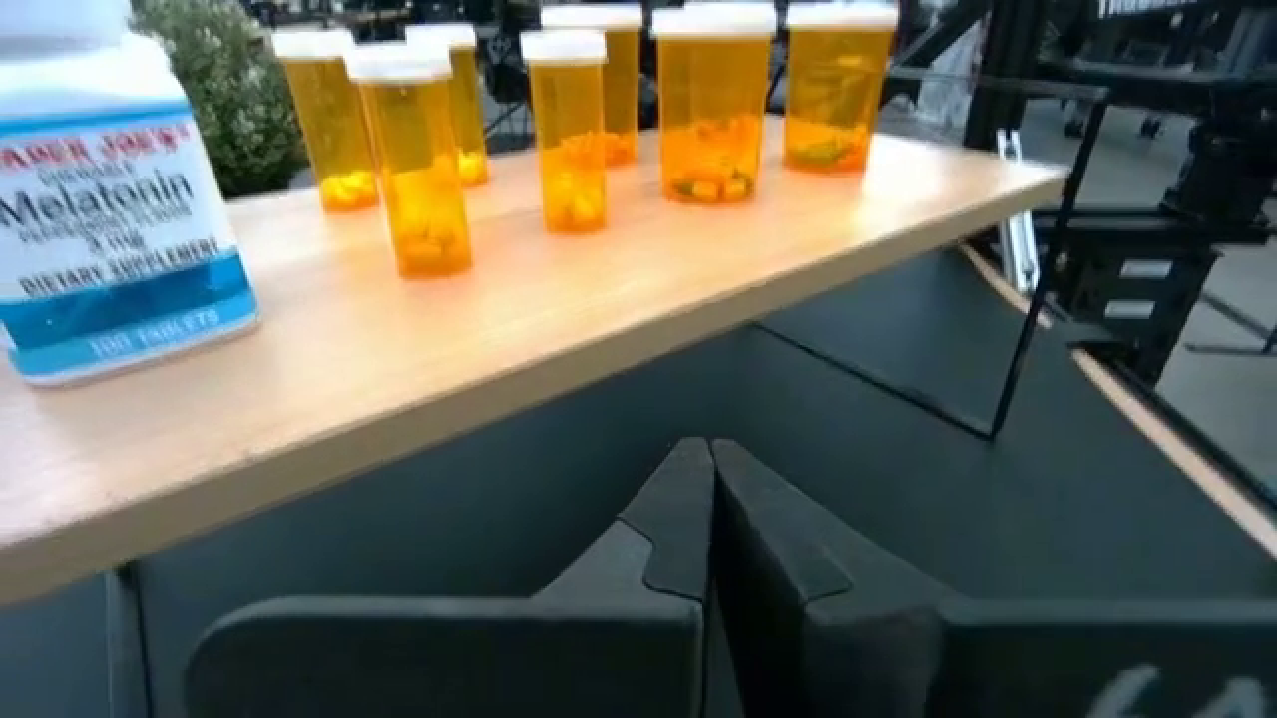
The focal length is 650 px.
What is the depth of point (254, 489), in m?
0.124
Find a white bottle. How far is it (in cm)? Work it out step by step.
Position in the image: (126, 290)
Edges: (128, 38), (128, 365)
Apparent size = 365 − 38 = 327 px
True size ≈ 7.0 cm
Depth = focal length × true size / apparent size = 650 × 7.0 / 327 = 13.9 cm
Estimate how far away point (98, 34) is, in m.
0.127
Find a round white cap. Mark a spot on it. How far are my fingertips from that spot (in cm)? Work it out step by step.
Where the fingertips would meet: at (703, 477), depth ≈ 11.0 cm
Round white cap: at (300, 42), depth ≈ 22.3 cm
Ahead = object depth − fingertip depth = 22.3 − 11.0 = 11.3 cm
Right of the fingertips ≈ -13.0 cm
Down from the fingertips ≈ -13.1 cm
Total distance = √(ahead² + right² + down²) = √(11.3² + (-13.0)² + (-13.1)²) = 21.6 cm
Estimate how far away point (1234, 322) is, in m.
2.427
